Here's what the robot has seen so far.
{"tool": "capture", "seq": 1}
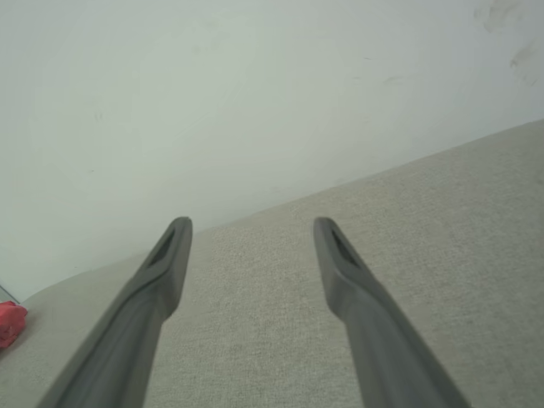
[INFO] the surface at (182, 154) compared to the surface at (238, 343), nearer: The surface at (238, 343).
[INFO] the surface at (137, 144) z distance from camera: 65 centimeters.
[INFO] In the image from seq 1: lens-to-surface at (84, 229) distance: 78 centimeters.
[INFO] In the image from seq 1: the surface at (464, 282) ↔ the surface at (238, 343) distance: 19 centimeters.
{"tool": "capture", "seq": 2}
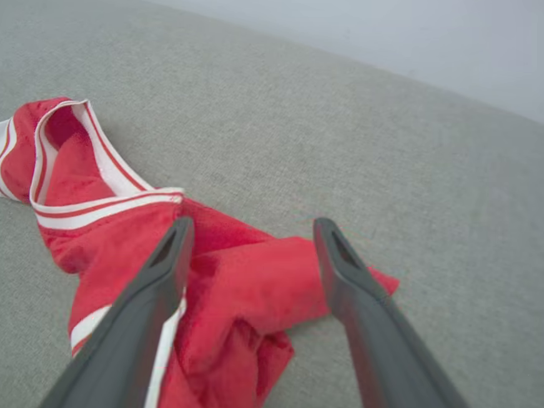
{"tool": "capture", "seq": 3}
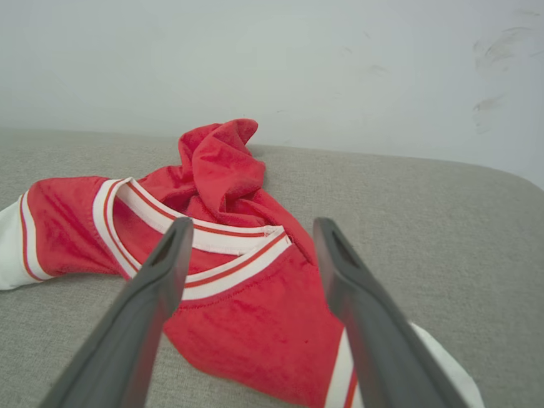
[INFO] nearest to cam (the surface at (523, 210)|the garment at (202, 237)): The garment at (202, 237).
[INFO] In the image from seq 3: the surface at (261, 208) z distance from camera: 27 centimeters.
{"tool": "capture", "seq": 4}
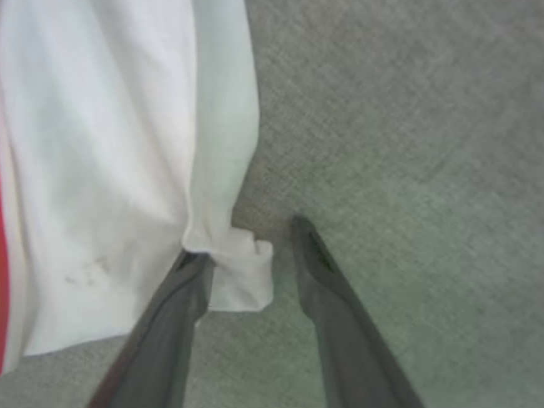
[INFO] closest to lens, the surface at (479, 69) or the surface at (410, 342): The surface at (479, 69).
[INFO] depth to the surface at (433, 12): 7 centimeters.
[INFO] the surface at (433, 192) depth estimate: 8 centimeters.
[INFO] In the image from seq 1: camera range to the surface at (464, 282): 24 centimeters.
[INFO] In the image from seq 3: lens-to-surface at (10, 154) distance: 39 centimeters.
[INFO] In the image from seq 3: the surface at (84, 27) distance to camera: 54 centimeters.
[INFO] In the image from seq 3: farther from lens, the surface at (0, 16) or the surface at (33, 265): The surface at (0, 16).
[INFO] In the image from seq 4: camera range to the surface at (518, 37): 7 centimeters.
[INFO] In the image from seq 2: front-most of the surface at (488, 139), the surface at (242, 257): The surface at (242, 257).
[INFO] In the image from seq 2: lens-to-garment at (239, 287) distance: 18 centimeters.
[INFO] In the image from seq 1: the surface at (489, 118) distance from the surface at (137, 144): 69 centimeters.
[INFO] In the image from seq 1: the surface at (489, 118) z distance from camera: 57 centimeters.
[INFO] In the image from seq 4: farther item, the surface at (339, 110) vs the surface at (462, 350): The surface at (462, 350).
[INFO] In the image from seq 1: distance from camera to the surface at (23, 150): 67 centimeters.
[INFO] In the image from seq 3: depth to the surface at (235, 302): 19 centimeters.
